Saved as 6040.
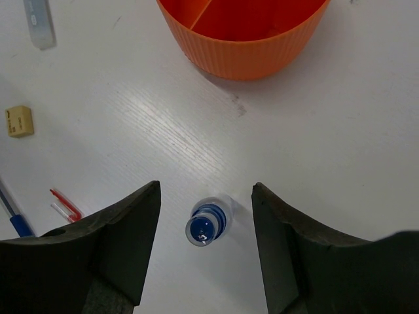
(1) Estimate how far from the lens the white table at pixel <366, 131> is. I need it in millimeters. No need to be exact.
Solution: That's 260 mm.
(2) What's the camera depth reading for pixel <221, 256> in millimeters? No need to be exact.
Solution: 261 mm from the camera.
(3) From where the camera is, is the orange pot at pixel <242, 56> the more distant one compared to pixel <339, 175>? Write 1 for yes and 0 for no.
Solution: 0
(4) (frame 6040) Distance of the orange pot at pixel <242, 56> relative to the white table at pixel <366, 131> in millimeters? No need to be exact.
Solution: Somewhere around 153 mm.
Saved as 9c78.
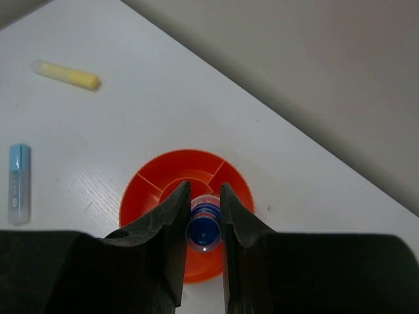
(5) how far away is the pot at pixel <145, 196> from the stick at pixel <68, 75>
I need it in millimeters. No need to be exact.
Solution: Somewhere around 278 mm.
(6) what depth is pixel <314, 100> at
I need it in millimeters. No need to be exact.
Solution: Close to 386 mm.
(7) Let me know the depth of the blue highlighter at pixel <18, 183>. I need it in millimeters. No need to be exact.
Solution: About 359 mm.
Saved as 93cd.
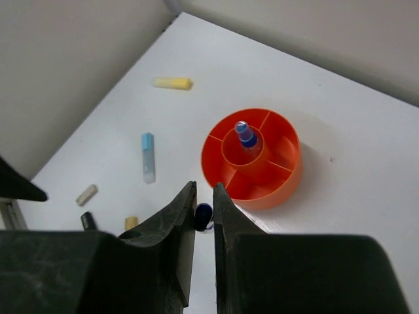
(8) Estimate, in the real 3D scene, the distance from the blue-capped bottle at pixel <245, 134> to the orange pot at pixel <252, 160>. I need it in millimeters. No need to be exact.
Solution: They're about 53 mm apart.
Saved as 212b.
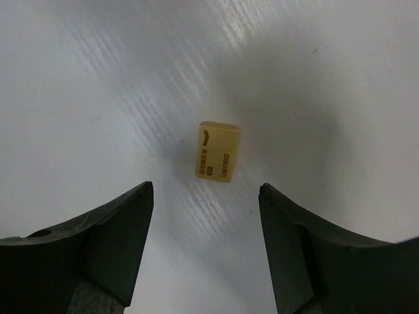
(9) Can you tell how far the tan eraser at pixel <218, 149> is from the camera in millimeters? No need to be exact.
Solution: 143 mm, roughly.
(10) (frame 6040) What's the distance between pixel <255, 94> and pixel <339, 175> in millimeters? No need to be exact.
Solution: Approximately 120 mm.
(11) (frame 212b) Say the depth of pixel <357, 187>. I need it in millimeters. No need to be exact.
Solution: Around 151 mm.
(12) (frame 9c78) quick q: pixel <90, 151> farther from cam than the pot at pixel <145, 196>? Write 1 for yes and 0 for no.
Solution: 1
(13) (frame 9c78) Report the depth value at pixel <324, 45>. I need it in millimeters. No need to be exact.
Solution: The depth is 308 mm.
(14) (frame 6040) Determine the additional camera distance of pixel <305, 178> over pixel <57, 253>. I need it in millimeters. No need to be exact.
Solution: Around 206 mm deeper.
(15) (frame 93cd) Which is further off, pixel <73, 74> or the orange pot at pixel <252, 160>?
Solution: Pixel <73, 74> is farther.
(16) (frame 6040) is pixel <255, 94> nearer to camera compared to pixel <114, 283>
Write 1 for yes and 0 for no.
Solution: 0
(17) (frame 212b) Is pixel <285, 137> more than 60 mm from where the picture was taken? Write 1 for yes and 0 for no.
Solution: 1
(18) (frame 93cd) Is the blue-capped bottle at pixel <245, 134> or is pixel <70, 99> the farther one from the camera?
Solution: Looks like pixel <70, 99>.
